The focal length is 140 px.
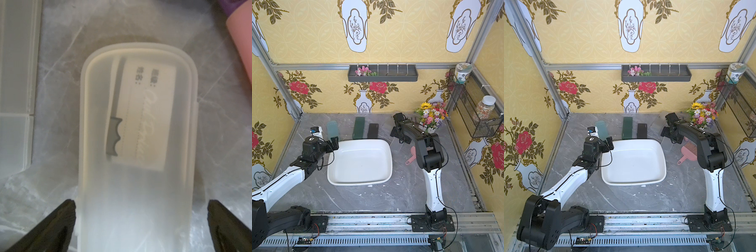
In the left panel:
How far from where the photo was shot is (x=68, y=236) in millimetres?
94

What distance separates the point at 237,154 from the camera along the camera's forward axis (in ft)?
0.307

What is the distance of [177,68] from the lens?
98 millimetres

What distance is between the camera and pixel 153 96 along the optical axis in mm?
101

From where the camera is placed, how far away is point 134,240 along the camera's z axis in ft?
0.364

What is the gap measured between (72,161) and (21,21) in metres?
0.103

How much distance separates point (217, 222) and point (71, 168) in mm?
108

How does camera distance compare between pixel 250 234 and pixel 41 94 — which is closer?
pixel 250 234

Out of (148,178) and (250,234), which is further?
(148,178)

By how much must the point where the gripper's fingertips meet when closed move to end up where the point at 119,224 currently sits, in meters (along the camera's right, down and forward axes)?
(-0.013, 0.022, 0.018)

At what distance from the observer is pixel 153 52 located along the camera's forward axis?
0.329 feet

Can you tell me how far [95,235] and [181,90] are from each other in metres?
0.127

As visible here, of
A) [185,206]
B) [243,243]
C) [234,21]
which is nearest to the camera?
[243,243]

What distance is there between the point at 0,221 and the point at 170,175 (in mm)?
153

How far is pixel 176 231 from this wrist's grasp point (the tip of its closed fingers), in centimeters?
4.0

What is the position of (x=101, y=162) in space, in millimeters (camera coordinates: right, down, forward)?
(-19, 27, 112)

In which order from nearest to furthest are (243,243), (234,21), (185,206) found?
1. (243,243)
2. (234,21)
3. (185,206)

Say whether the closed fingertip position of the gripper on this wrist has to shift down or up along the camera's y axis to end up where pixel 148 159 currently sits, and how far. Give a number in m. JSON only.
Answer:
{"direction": "up", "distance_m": 0.028}

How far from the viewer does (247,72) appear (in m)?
0.084

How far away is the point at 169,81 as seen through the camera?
0.325 ft

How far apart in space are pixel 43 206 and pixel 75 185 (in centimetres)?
3.4

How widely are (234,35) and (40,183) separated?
0.174m

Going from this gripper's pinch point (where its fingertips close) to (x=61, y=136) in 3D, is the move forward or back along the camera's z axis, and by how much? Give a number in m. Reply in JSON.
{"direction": "forward", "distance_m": 0.023}

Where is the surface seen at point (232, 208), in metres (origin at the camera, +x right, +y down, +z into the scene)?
(0.077, 0.056, 0.096)

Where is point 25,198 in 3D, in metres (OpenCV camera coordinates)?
(-0.086, 0.058, 0.127)

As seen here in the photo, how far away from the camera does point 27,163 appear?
121mm
